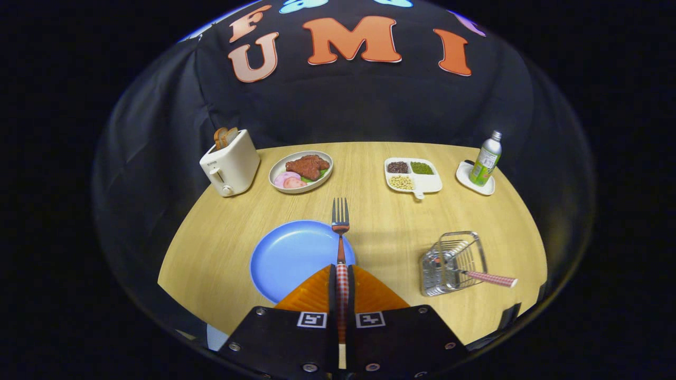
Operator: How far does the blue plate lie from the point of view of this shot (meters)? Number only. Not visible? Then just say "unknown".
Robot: 0.311
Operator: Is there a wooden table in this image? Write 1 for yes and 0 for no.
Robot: 1
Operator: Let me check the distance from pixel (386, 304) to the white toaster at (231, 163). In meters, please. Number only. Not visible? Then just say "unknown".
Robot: 0.500
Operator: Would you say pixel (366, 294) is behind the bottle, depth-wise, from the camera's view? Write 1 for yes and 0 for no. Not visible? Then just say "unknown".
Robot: 0
